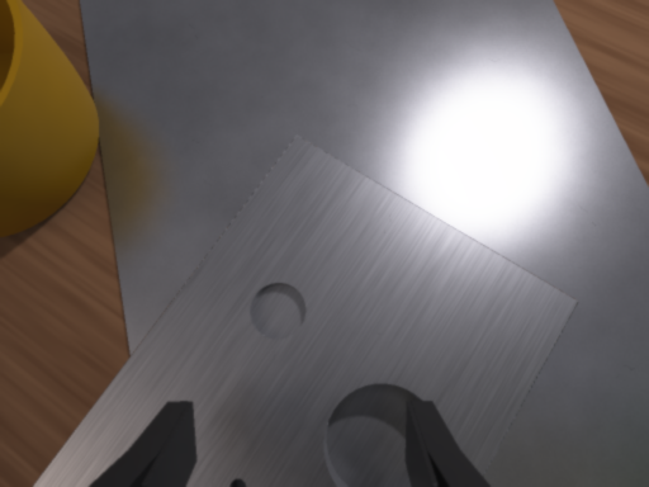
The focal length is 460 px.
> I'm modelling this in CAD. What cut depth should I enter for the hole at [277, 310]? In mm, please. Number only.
5
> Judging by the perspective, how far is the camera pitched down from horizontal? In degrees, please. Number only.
74
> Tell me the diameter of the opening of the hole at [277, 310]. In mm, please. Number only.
22
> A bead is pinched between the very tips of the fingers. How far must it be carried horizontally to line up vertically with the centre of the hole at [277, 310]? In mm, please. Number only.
42
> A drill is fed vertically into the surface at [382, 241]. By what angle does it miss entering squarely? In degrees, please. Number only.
0
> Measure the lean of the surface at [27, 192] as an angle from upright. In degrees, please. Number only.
5
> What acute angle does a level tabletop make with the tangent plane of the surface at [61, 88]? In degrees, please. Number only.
87
